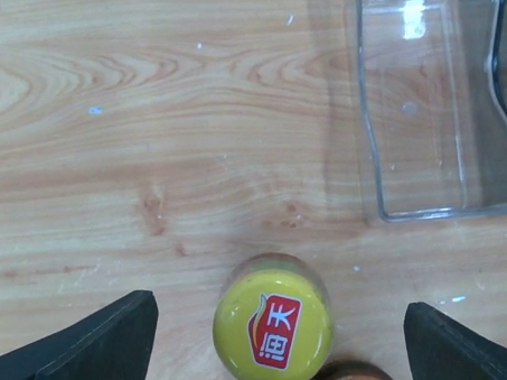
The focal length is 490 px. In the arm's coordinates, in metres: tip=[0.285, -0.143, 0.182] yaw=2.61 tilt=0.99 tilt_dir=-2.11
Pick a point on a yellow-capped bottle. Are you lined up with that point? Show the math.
Yellow-capped bottle: at (273, 314)
Going straight down, the gripper lands at: (278, 309)
Gap right in the image: about -0.001 m
Gap up in the image: about -0.001 m
Image right, in the arm's axes = (cos(yaw), sin(yaw)) = (cos(2.61), sin(2.61)) = (-0.862, 0.507)
Image up, in the arm's axes = (-sin(yaw), cos(yaw)) = (-0.507, -0.862)
Move = gap right * image right + gap up * image up = -0.001 * (-0.862, 0.507) + (-0.001) * (-0.507, -0.862) = (0.001, 0.000) m
Goal = tip + move = (0.285, -0.143) + (0.001, 0.000) = (0.286, -0.143) m
Length of the move = sqrt(0.001^2 + 0.000^2) = 0.001 m
Lined up (within 0.02 m)? 0.001 < 0.02, so yes
